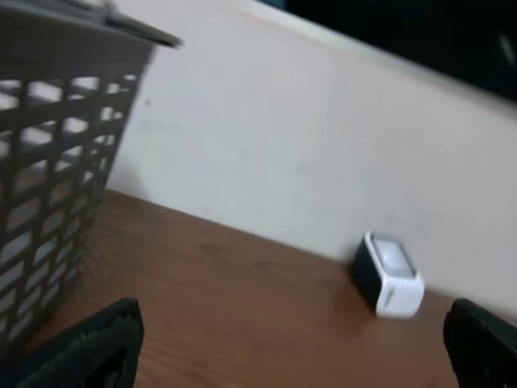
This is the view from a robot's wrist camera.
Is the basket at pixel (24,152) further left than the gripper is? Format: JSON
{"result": true}
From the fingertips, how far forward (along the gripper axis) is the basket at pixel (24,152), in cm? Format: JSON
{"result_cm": 8.7}
